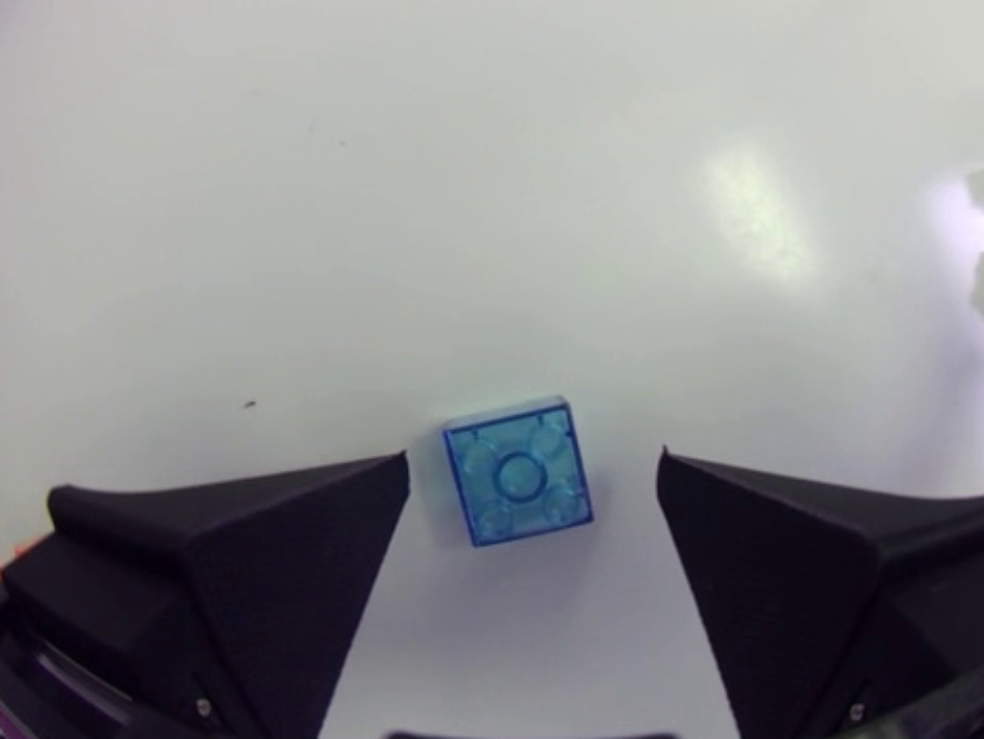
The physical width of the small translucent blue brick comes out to 3.1 centimeters.
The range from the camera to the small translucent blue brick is 11.1 centimeters.
